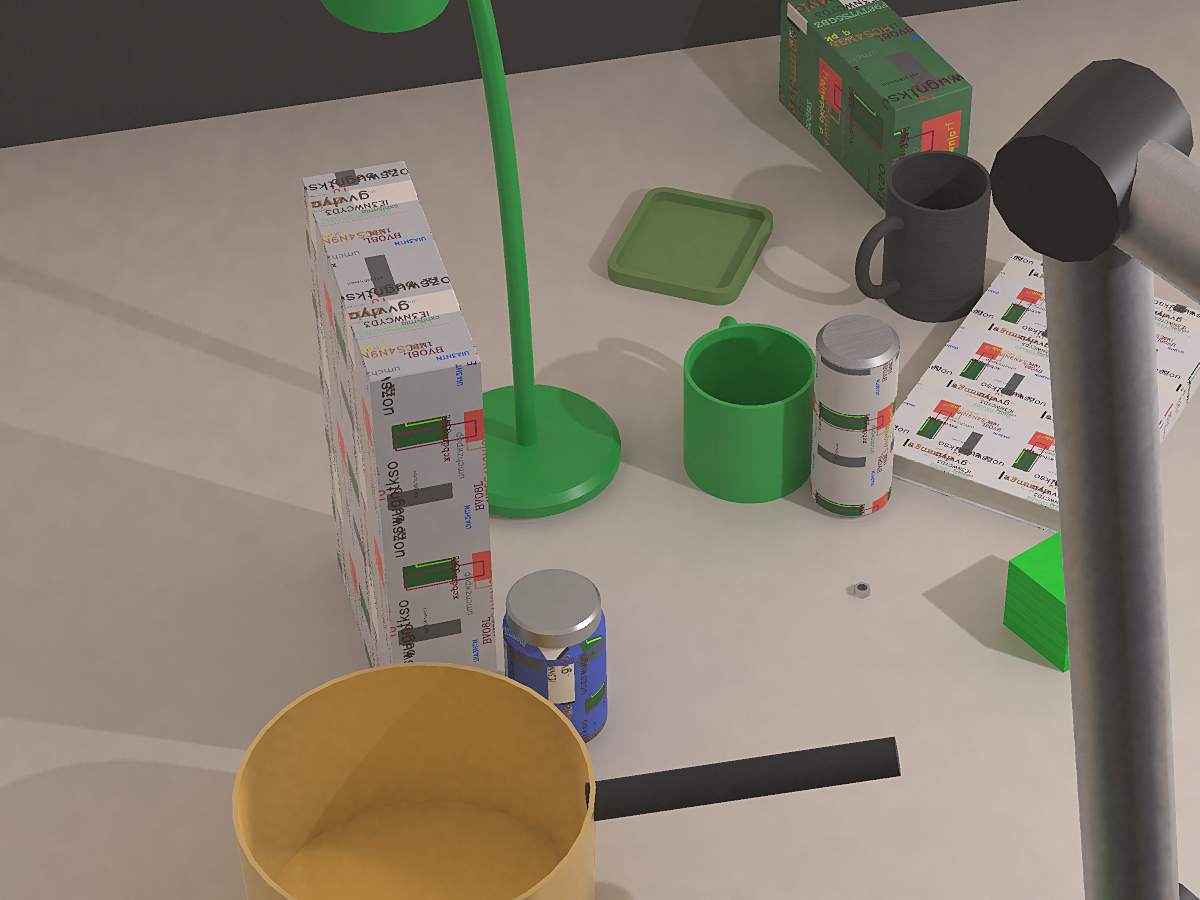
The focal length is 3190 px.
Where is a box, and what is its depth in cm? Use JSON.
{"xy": [869, 87], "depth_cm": 228.8}
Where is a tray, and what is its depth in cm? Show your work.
Position in the image: (690, 246)
Opposite edges: (624, 231), (757, 259)
Size in pixels = √((757 - 624)² + (259 - 231)²) = 136 px
True size ≈ 10.0 cm
Depth = focal length · true size / size in pixels = 3190 · 10.0 / 136 = 234.6 cm
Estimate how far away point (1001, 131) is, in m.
2.402
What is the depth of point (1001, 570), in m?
2.042
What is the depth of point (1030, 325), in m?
2.195
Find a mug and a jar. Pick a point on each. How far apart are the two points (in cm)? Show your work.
Mug: at (746, 435), depth ≈ 205.5 cm
Jar: at (559, 644), depth ≈ 186.6 cm
Gap in the image plane ≈ 17.1 cm
Depth gap = 205.5 - 186.6 = 18.9 cm
Straight-line distance = √(gap in the image plane² + depth gap²) = √(17.1² + 18.9²) = 25.5 cm
